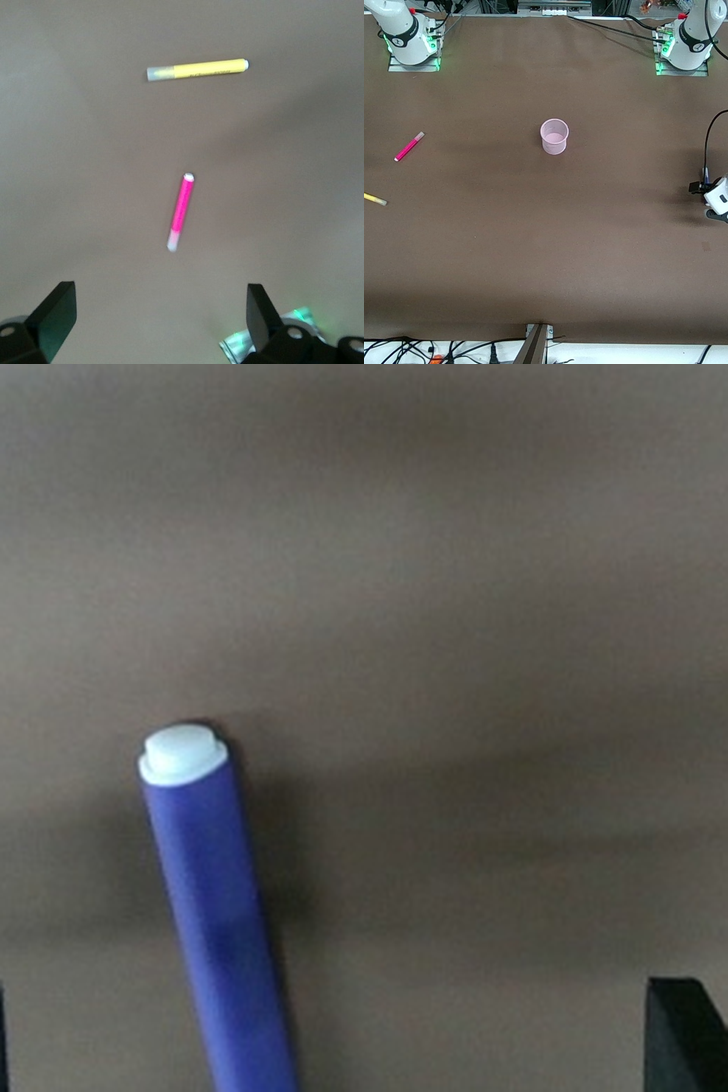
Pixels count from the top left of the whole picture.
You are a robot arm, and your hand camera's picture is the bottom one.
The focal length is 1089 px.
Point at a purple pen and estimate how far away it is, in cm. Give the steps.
Position in the image: (228, 975)
Opposite edges: (195, 1002), (280, 982)
Size in the image = √((280 - 195)² + (1002 - 982)²) = 87 px
Real size ≈ 1.6 cm
Distance = focal length × real size / size in the image = 1089 × 1.6 / 87 = 20.0 cm
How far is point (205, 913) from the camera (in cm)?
19.2
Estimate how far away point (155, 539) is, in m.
0.18
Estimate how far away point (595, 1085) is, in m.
0.21
